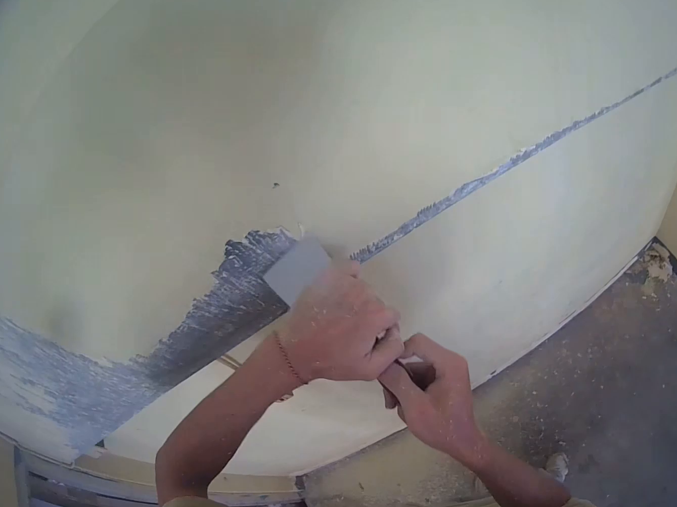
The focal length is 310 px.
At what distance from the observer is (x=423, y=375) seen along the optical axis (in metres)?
0.27

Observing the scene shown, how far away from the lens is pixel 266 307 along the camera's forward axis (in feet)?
1.09

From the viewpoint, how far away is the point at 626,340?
0.91m

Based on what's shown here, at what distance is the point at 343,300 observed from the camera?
246 mm

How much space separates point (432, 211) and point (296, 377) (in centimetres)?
21.2

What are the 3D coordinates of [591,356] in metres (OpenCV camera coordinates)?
(1.135, 0.463, 1.009)

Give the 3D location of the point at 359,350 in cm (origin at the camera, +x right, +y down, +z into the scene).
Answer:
(1.5, 7.6, 23.8)

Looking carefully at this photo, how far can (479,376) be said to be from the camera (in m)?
1.09

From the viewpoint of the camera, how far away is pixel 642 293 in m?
0.96

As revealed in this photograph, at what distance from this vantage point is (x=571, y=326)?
112.3cm

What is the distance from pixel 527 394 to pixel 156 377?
4.599ft

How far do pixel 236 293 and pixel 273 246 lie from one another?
6.9 cm

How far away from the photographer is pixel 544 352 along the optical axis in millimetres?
1153

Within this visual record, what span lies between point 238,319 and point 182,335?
0.241ft

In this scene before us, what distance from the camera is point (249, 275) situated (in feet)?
0.97

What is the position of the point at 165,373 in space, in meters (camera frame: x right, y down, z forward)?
(-0.243, 0.157, 0.357)

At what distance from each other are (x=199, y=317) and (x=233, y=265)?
0.08 metres
